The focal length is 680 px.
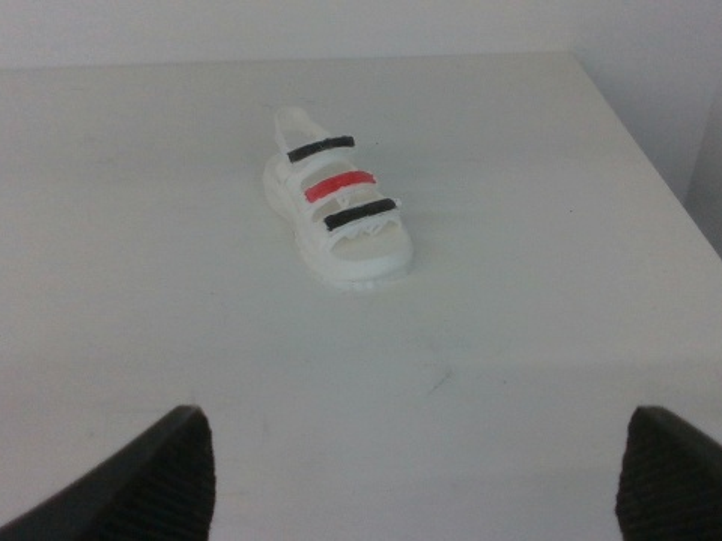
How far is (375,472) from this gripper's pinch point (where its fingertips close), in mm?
161

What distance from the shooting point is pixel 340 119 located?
52.7 cm

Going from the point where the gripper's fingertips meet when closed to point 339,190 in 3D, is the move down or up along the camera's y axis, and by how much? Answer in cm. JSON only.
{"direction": "up", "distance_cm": 7.5}

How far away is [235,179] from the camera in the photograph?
0.460 meters

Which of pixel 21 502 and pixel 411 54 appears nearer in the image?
pixel 21 502

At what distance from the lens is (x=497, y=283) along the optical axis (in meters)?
0.362

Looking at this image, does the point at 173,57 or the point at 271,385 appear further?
the point at 173,57

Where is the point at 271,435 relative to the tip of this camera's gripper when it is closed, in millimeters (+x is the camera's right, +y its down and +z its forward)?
(-48, 38, 171)

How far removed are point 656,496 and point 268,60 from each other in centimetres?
58.6

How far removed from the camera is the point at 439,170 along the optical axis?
1.508 ft

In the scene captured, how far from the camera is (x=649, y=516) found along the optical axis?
4.19 inches

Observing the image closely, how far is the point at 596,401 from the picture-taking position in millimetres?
294

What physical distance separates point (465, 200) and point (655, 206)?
0.379 feet

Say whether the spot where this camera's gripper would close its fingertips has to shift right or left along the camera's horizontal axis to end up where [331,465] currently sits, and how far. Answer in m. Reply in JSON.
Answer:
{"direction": "left", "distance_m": 0.022}

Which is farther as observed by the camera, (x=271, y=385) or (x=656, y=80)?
(x=656, y=80)

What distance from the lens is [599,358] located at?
0.315m

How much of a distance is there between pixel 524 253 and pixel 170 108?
320 millimetres

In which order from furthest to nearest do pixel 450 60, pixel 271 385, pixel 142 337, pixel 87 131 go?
pixel 450 60, pixel 87 131, pixel 142 337, pixel 271 385

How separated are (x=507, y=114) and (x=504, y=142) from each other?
0.044 meters

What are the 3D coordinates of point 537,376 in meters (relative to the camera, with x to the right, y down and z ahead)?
(0.080, 0.048, 0.308)

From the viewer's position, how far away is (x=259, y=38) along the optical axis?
0.622m

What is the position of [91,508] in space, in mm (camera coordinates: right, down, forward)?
(-31, 28, 81)

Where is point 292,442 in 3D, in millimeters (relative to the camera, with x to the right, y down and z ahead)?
(-28, 72, 285)

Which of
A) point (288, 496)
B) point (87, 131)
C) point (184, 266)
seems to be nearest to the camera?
point (288, 496)

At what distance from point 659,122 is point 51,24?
569 mm

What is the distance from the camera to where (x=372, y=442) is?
0.928ft

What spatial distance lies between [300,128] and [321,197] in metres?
0.065
